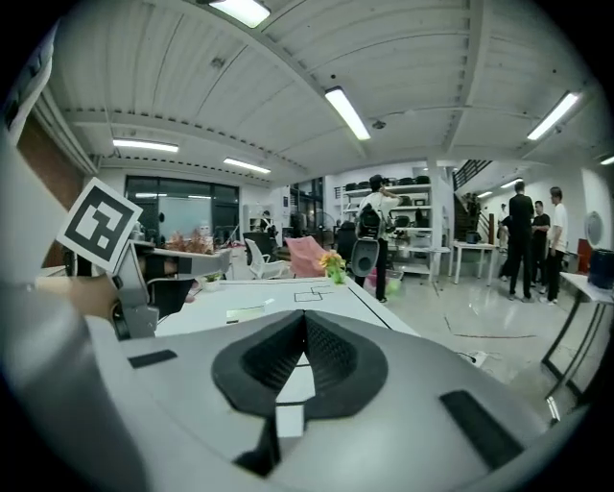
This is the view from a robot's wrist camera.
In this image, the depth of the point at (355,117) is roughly 5.1 feet.
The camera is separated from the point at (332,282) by 1.7 feet.
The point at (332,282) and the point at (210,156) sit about 13.3 feet from each other.
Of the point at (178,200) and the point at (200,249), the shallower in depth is the point at (200,249).
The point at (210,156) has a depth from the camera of 9.4 feet.
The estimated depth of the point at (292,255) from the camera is 7.5 feet.
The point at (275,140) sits 8.7 feet from the camera.
